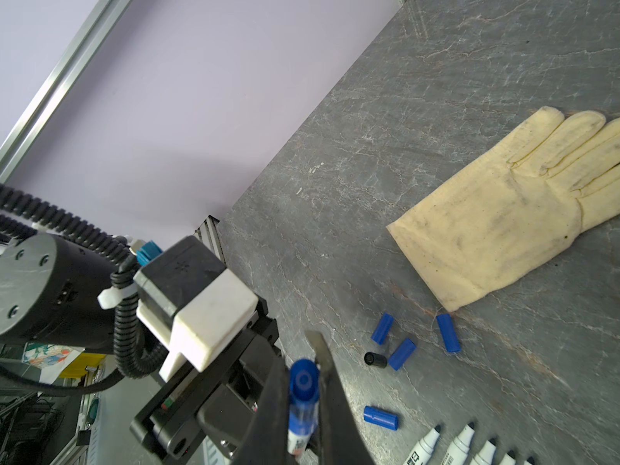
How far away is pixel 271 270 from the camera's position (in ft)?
1.60

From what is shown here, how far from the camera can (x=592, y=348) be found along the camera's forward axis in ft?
0.74

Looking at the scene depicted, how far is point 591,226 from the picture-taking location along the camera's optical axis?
9.86 inches

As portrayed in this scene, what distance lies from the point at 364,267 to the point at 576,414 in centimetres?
22.6

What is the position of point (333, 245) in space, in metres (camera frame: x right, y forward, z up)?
(0.037, 0.425, -0.019)

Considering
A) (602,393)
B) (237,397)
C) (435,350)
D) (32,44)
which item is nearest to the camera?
(237,397)

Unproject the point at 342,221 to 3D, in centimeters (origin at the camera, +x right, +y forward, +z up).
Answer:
(5.4, 43.5, 1.8)

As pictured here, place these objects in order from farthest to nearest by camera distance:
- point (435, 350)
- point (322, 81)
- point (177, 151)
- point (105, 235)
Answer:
point (322, 81) → point (177, 151) → point (435, 350) → point (105, 235)

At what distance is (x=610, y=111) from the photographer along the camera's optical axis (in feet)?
0.93

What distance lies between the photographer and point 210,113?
568 mm

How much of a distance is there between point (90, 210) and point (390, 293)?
66.6 cm

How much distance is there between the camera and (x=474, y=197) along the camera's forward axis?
32.1 cm

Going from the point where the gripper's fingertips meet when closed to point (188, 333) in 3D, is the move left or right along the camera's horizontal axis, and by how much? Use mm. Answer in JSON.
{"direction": "left", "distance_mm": 44}

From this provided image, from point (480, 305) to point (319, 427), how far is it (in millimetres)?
280

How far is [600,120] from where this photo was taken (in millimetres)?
269

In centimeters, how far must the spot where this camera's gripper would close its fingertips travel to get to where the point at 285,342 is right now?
32.8

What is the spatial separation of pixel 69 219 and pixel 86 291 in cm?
5.5

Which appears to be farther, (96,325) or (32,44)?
(32,44)

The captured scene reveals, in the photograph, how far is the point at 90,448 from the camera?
59.0 cm

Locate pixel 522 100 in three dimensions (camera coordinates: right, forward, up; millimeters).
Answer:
(272, 340, 159)

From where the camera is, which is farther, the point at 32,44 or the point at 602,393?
the point at 32,44

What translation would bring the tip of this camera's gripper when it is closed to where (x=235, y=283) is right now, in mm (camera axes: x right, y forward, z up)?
(-30, 22, 26)

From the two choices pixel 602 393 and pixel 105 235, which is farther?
pixel 602 393

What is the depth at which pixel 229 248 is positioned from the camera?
23.61 inches

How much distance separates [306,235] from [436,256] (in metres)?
0.22

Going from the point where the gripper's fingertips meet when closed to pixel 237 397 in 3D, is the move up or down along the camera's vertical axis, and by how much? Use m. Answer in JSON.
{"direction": "down", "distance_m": 0.046}

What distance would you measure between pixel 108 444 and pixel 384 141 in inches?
31.79
